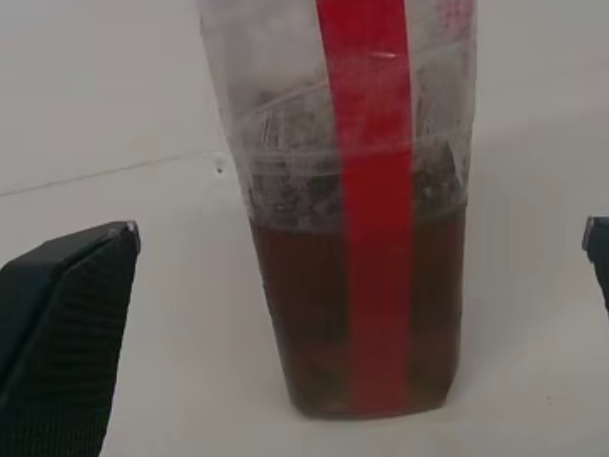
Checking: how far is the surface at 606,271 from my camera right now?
Its depth is about 9.7 cm.
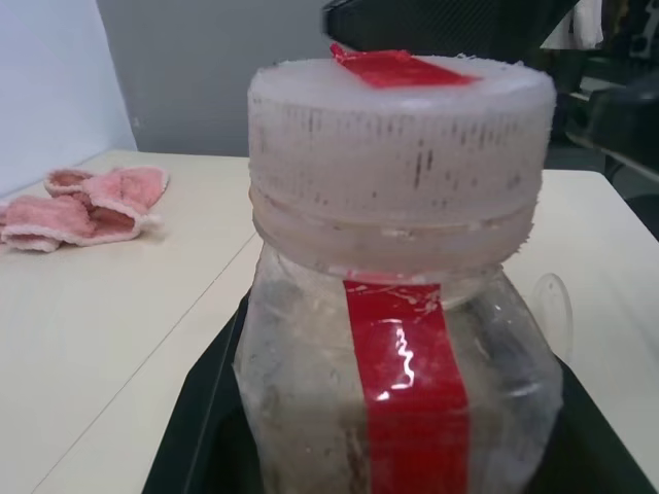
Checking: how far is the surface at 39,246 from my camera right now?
Its depth is about 44.6 cm.
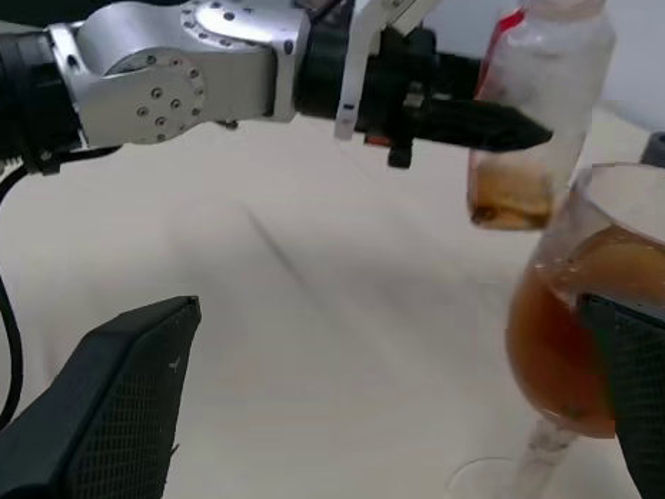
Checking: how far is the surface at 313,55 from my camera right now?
Its depth is about 30.1 cm.
